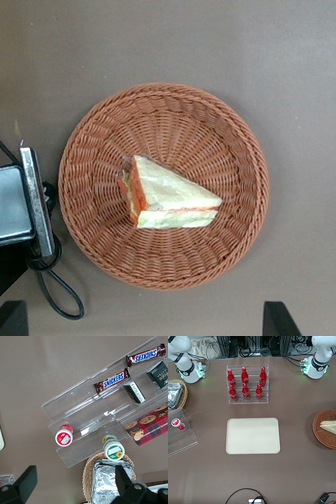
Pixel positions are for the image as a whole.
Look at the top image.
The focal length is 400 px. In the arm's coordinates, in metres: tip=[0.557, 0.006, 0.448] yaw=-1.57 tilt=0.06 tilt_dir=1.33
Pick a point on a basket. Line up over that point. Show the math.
Basket: pixel (98, 133)
Going straight down, the gripper lands at: (184, 170)
Gap right in the picture: about -0.121 m
Gap up in the picture: about 0.054 m
Picture right, in the arm's axes = (cos(yaw), sin(yaw)) = (cos(-1.57), sin(-1.57)) = (0.001, -1.000)
Picture up, in the arm's axes = (-sin(yaw), cos(yaw)) = (1.000, 0.001)
Move = gap right * picture right + gap up * picture up = -0.121 * (0.001, -1.000) + 0.054 * (1.000, 0.001) = (0.054, 0.121) m
New position = tip + move = (0.557, 0.006) + (0.054, 0.121) = (0.611, 0.127) m
Length of the move = sqrt(0.054^2 + 0.121^2) = 0.133 m
Already lined up (within 0.02 m)? 0.133 >= 0.02, so no
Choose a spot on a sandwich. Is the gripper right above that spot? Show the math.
Sandwich: pixel (168, 196)
Going straight down, the gripper lands at: (184, 170)
Gap right in the picture: about -0.019 m
Gap up in the picture: about -0.023 m
Picture right, in the arm's axes = (cos(yaw), sin(yaw)) = (cos(-1.57), sin(-1.57)) = (0.001, -1.000)
Picture up, in the arm's axes = (-sin(yaw), cos(yaw)) = (1.000, 0.001)
Move = gap right * picture right + gap up * picture up = -0.019 * (0.001, -1.000) + (-0.023) * (1.000, 0.001) = (-0.023, 0.019) m
New position = tip + move = (0.557, 0.006) + (-0.023, 0.019) = (0.534, 0.025) m
Length of the move = sqrt((-0.023)^2 + 0.019^2) = 0.030 m
Lined up (within 0.02 m)? 0.030 >= 0.02, so no
